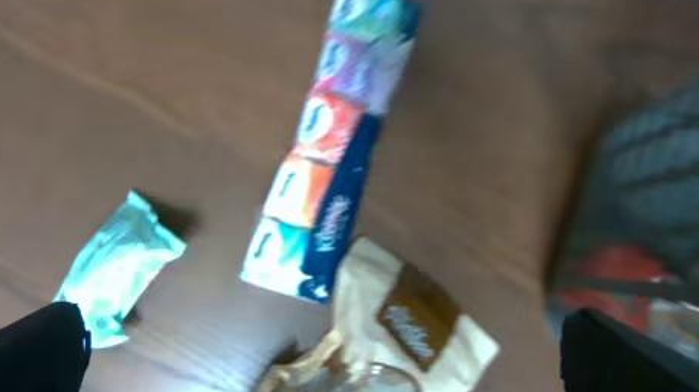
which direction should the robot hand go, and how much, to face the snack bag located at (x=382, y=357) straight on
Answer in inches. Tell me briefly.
Move the gripper 1.8 in right and 9.4 in down.
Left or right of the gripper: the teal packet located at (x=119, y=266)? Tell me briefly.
Left, no doubt.
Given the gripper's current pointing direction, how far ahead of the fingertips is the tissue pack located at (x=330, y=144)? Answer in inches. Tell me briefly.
That'd be 11.4 in.
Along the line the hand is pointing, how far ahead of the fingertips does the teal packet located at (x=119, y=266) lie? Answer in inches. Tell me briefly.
About 9.4 in, forward only.
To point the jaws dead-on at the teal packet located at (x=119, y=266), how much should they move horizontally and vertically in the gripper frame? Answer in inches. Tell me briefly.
Shift 6.3 in left and 6.9 in down.
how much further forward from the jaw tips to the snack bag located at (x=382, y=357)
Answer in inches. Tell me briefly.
8.1 in along the approach axis.
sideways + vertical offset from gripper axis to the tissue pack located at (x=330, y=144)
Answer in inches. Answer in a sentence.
It's 0.2 in right and 3.7 in down in the gripper's frame.
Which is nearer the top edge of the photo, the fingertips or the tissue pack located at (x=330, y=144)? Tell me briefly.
The tissue pack located at (x=330, y=144) is closer to the top edge than the fingertips.
